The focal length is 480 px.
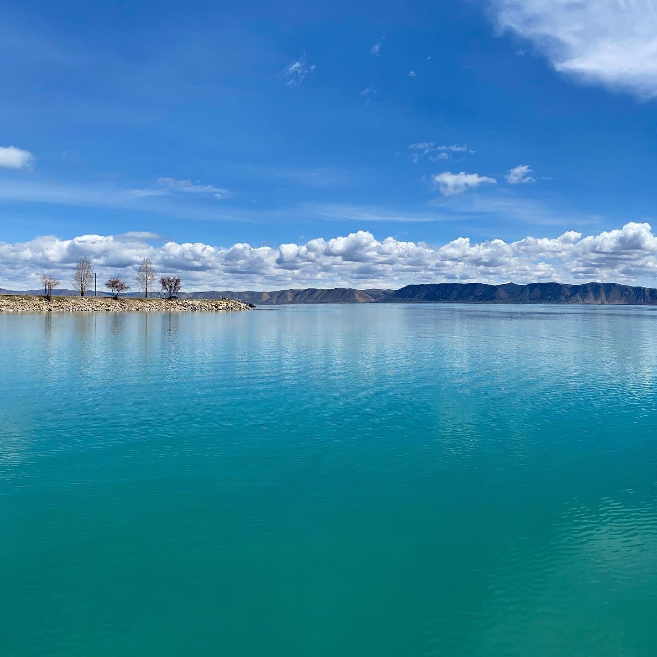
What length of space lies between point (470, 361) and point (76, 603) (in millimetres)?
40866

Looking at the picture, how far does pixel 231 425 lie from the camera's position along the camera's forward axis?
82.2ft

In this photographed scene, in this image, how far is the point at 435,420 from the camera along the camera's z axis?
26391 millimetres

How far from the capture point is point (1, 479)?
1800 centimetres

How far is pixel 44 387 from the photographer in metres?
32.8

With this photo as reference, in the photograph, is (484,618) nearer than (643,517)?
Yes

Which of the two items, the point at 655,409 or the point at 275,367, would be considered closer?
the point at 655,409

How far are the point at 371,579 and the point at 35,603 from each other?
26.7 feet

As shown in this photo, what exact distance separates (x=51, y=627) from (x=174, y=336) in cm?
6261

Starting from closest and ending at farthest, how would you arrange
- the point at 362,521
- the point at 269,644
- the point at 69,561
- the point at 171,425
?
the point at 269,644, the point at 69,561, the point at 362,521, the point at 171,425

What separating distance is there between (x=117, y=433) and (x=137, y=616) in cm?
1377

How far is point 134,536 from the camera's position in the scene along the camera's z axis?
14.3 m

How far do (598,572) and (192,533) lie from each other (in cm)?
1148

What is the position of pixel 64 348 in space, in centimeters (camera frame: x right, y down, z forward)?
(-2926, 220, 5328)

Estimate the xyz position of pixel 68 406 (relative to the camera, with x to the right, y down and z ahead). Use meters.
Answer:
(-15.15, 4.56, 28.02)

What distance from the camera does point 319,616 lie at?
11.2 meters

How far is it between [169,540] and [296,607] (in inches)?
189

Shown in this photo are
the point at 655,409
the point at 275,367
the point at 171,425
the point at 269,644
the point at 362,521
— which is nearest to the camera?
the point at 269,644

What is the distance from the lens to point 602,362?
1889 inches

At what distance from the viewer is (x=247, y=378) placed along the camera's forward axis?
124 ft

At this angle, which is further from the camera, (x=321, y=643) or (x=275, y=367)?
(x=275, y=367)

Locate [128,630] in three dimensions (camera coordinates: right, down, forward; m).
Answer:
(-4.41, 6.66, 10.61)

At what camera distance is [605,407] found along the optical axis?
2997cm
